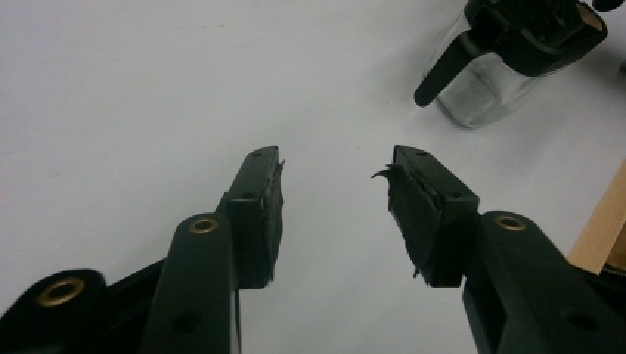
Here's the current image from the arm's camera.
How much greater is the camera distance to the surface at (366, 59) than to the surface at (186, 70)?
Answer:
4.0cm
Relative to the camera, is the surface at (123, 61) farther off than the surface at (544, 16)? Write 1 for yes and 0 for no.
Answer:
1
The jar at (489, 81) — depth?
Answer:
24.0cm
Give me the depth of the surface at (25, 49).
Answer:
22.6cm
